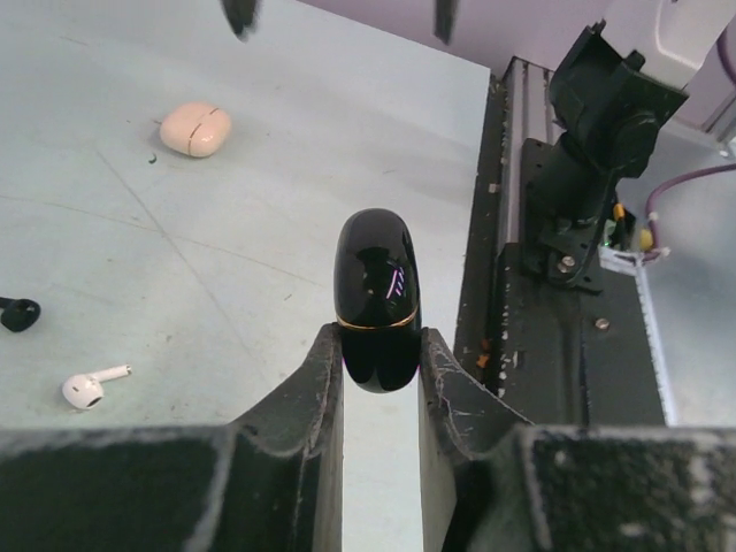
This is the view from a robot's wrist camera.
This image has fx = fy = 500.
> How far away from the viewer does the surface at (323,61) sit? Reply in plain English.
The surface at (323,61) appears at a camera distance of 543 mm.
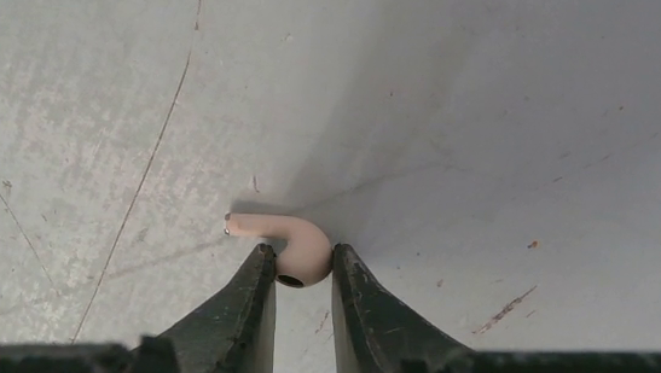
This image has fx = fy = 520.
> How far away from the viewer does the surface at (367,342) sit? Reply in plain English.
The surface at (367,342) appears at a camera distance of 80 mm.
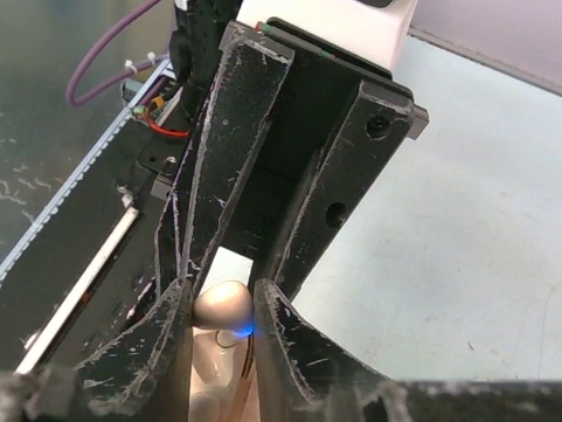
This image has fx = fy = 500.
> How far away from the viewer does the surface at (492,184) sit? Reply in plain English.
The surface at (492,184) appears at a camera distance of 561 mm.
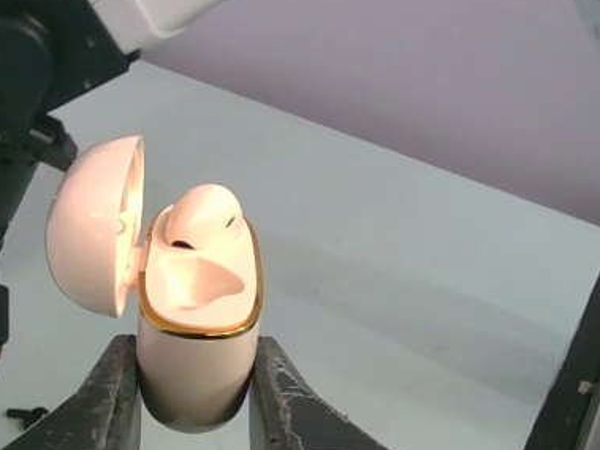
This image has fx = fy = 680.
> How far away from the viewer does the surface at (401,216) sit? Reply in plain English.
The surface at (401,216) appears at a camera distance of 689 mm.
